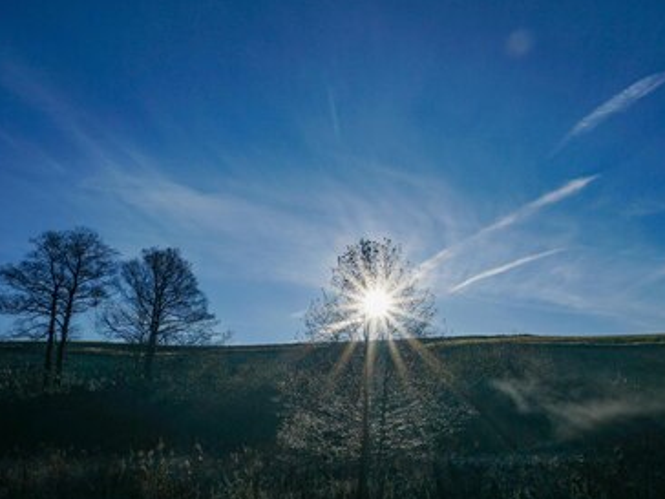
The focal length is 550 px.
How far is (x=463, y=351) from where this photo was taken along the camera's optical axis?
38.8m

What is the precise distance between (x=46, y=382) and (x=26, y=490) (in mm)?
21604

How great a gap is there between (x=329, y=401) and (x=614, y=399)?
20.5 metres

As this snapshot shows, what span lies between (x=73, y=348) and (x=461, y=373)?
44.2m

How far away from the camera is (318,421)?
18.1 metres

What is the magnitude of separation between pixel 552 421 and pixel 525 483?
12671 millimetres

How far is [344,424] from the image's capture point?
17.9m

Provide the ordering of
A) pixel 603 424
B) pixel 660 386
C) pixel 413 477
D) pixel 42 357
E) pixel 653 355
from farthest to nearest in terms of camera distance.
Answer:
pixel 42 357 → pixel 653 355 → pixel 660 386 → pixel 603 424 → pixel 413 477

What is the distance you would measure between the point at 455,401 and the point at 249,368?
56.1 feet

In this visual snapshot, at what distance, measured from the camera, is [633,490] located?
49.5 ft

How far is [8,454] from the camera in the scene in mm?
25582

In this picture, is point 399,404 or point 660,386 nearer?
point 399,404

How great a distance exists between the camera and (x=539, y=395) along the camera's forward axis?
31547 mm

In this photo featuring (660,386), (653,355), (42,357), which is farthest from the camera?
(42,357)

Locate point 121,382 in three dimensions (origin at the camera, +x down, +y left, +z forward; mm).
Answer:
(9232, 14288, 37755)

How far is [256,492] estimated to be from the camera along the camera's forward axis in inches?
621

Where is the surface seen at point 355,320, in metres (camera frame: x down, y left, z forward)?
(2.59, -0.83, 19.39)

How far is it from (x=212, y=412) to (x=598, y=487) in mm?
22858

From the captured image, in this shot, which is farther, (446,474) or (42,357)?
(42,357)

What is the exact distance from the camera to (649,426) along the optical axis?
81.5 ft

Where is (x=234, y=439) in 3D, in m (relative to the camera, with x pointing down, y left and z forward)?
(10.05, 5.07, 28.68)

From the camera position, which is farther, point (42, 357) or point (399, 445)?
point (42, 357)

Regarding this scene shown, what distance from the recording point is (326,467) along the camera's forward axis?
18.0 meters
